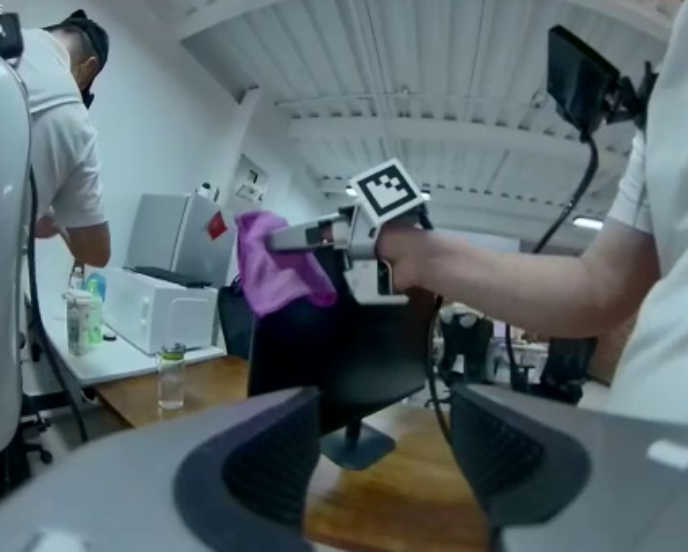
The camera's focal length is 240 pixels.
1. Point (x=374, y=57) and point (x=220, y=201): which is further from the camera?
Point (x=220, y=201).
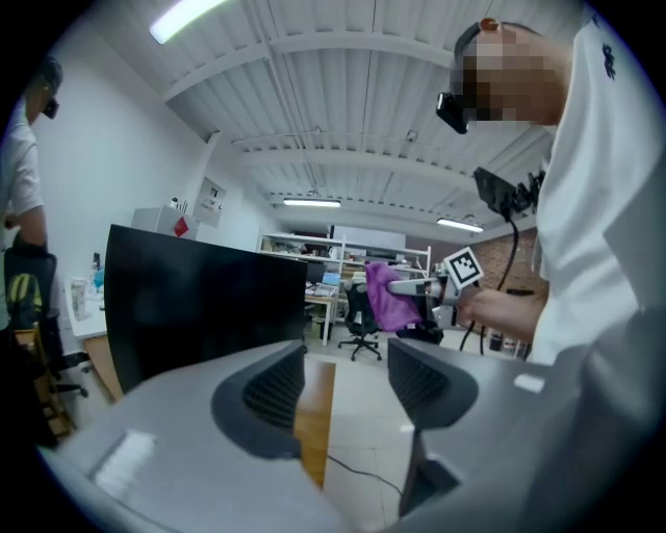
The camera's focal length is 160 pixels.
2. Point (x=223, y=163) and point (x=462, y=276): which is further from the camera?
Point (x=223, y=163).
